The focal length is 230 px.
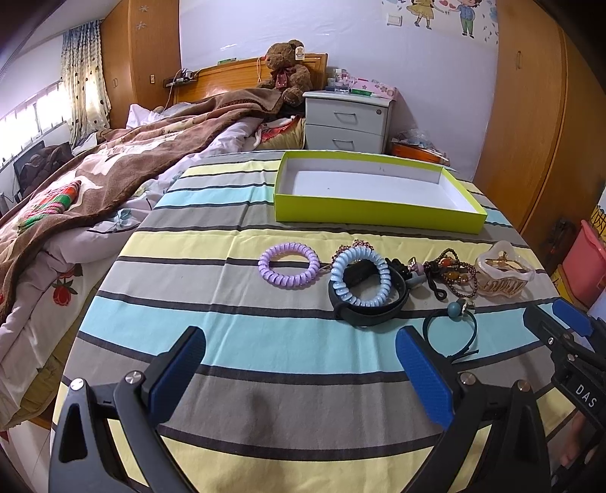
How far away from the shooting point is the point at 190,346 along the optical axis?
0.094 metres

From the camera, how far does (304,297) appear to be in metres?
0.186

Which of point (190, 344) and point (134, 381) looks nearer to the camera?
point (134, 381)

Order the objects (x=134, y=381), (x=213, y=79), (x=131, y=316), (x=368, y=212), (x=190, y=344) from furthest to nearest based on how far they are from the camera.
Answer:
(x=213, y=79)
(x=368, y=212)
(x=131, y=316)
(x=190, y=344)
(x=134, y=381)

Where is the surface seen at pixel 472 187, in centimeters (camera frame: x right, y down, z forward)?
(35.5, -15.0, 36.3)

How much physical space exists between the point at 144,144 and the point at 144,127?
361mm

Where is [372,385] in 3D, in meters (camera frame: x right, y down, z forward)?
(0.048, 0.082, 0.133)

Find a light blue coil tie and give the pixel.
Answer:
(360,279)

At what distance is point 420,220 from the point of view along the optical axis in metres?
0.244

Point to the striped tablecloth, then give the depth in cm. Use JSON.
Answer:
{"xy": [265, 341], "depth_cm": 15.8}

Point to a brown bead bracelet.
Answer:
(453, 275)

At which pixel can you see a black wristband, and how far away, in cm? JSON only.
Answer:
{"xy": [369, 315], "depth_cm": 15.9}

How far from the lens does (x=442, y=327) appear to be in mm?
161

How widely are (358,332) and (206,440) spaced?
0.426 feet

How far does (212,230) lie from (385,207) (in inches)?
7.54

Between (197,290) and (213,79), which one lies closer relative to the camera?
(197,290)

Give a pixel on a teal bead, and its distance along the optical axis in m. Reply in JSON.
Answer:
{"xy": [454, 309], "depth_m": 0.163}

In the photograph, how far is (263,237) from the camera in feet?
0.775

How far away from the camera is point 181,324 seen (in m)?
0.164

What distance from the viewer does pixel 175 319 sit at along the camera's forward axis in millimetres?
167

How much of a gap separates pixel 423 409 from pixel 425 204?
271 millimetres

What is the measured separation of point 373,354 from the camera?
0.149m

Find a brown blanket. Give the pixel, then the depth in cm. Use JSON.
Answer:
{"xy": [114, 171], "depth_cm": 53.4}
